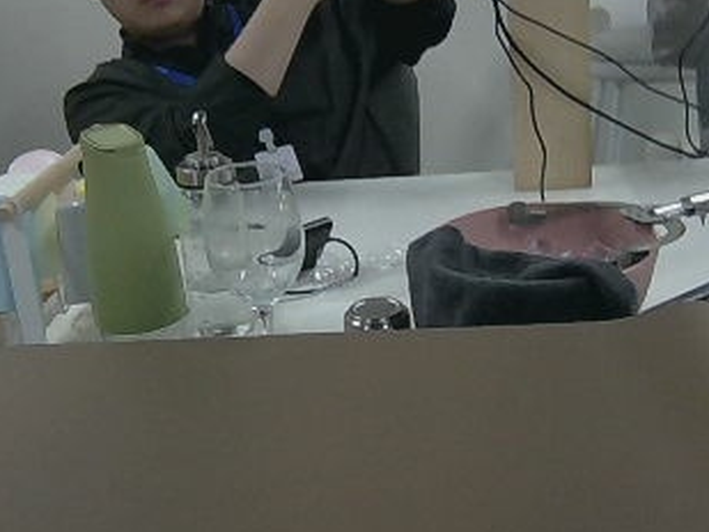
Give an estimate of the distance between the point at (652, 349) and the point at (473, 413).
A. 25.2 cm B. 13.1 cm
B.

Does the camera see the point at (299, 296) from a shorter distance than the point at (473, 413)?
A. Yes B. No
B.

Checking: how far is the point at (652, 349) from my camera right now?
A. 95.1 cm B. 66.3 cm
B.

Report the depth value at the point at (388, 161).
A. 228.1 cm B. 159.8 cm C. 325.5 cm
B.

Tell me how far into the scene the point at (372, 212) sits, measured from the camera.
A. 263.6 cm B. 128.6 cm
B.

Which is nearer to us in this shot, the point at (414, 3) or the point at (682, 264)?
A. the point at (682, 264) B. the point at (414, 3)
A.

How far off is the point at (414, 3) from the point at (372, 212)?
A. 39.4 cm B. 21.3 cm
A.

